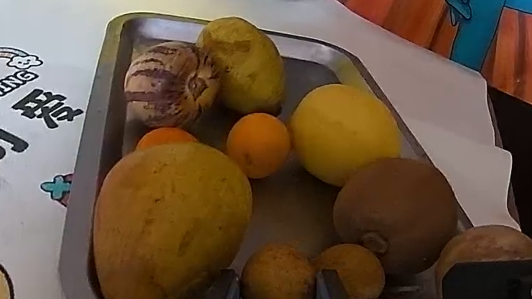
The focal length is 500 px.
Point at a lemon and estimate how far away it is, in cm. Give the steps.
Position in the image: (340, 129)
Edges: (297, 154), (386, 106)
Size in pixels = sqrt((386 - 297)^2 + (154 - 106)^2) = 101 px
Physical size: about 5.4 cm
Distance = focal length * physical size / size in pixels = 500 * 5.4 / 101 = 26.7 cm
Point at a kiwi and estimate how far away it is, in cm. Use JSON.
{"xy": [397, 207], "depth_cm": 20.0}
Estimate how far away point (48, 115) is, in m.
0.251
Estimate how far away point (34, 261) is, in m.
0.173
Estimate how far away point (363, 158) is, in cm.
24.6
